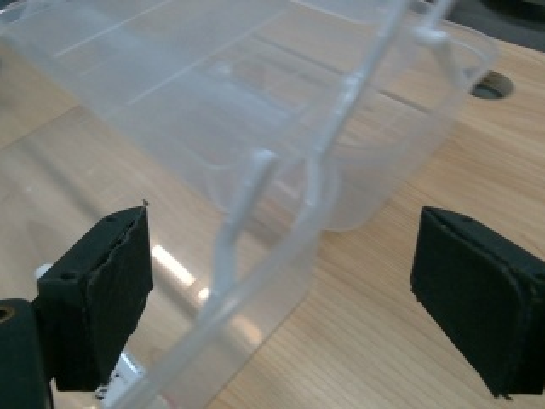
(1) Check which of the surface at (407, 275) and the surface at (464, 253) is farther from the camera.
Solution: The surface at (407, 275).
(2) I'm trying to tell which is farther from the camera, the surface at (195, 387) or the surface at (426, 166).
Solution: The surface at (426, 166).
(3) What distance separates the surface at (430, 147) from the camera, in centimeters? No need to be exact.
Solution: 32 centimeters.
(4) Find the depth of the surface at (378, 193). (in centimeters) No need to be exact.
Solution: 29 centimeters.
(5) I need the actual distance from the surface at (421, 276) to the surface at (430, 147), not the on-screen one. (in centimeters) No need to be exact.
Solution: 25 centimeters.
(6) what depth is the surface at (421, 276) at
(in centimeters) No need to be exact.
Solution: 10 centimeters.
